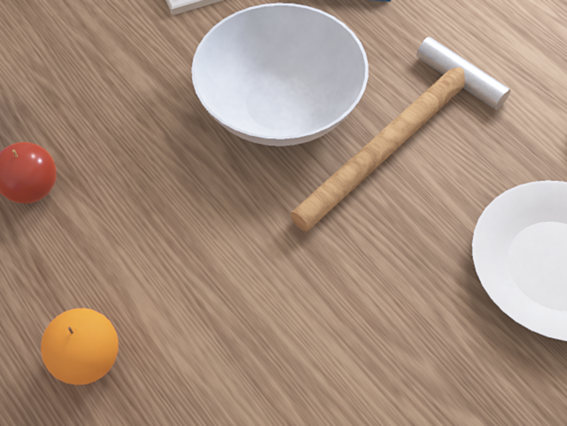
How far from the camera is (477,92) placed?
89.1 centimetres

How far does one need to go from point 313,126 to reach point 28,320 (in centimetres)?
35.4

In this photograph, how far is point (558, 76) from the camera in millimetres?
923

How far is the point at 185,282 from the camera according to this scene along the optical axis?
793 mm

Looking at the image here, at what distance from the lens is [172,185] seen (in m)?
0.850

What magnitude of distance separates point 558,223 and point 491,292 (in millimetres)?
119

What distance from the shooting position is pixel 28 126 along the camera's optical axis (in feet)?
2.924

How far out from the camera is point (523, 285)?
78.5 cm

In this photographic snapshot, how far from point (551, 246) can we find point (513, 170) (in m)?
0.095

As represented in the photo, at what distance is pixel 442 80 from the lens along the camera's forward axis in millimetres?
890

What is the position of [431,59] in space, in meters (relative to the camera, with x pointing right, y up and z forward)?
(0.165, 0.171, 0.914)

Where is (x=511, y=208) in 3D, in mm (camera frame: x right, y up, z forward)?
(228, 5, 817)

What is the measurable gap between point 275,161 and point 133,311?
0.219 meters

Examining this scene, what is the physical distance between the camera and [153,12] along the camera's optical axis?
0.978 metres

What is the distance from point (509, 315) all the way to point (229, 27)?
425mm

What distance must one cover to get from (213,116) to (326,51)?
0.550ft

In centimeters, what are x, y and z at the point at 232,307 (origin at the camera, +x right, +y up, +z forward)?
(-4.9, -9.0, 77.9)

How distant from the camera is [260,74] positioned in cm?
92.0
